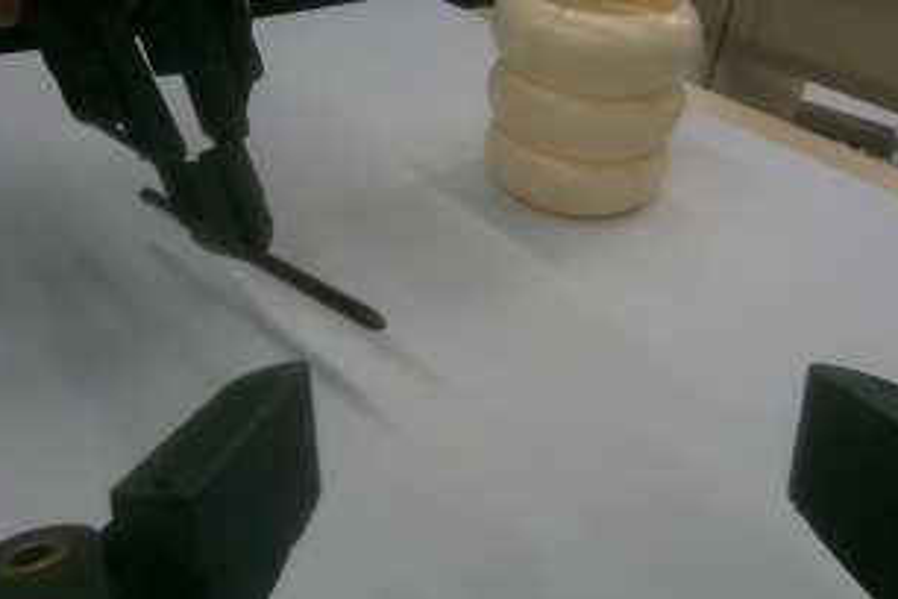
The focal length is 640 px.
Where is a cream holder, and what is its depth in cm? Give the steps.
Position in the image: (591, 104)
Edges: (491, 108), (682, 108)
Span in the image = 682 - 491 = 191 px
Real span: about 9.5 cm
Distance = focal length * real span / span in the image = 640 * 9.5 / 191 = 31.8 cm
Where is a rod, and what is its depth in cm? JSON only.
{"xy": [321, 292], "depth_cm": 25.9}
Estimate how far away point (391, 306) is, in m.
0.278
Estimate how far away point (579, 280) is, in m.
0.302
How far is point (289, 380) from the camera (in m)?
0.089
